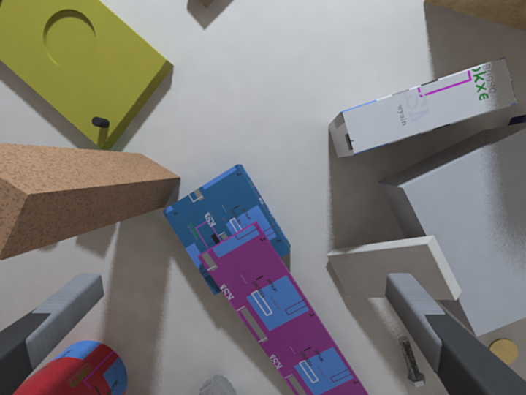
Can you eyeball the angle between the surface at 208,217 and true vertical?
90 deg
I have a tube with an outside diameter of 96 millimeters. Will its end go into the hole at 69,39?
no
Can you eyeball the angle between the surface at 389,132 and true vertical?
90 deg
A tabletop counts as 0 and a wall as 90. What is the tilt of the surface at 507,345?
0 deg
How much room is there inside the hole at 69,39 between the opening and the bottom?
4 millimeters
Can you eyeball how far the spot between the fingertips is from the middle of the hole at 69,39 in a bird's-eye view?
219 millimeters
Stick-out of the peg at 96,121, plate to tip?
12 millimeters
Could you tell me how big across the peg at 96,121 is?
8 millimeters
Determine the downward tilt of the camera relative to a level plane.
82 deg
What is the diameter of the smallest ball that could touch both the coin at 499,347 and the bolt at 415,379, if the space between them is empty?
56 millimeters
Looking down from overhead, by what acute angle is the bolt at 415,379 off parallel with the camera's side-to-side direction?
71 deg
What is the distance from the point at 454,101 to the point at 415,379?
222 millimeters
